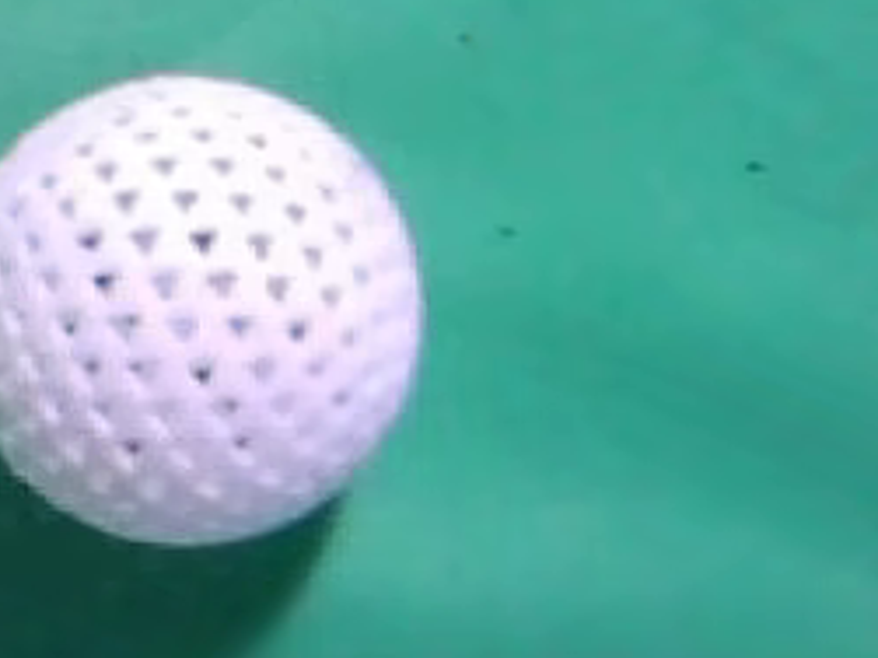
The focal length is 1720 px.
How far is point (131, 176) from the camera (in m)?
0.131
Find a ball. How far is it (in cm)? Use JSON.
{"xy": [187, 309], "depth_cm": 12.9}
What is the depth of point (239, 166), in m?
0.133
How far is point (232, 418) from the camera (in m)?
0.130
